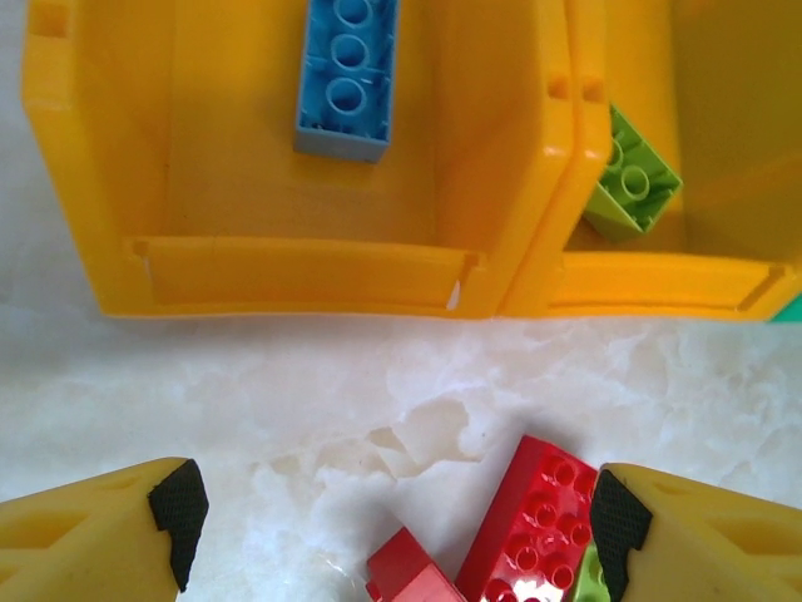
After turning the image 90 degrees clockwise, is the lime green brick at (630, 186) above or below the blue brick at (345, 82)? Below.
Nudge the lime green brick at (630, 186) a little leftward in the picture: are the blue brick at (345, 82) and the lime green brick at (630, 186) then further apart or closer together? Closer together.
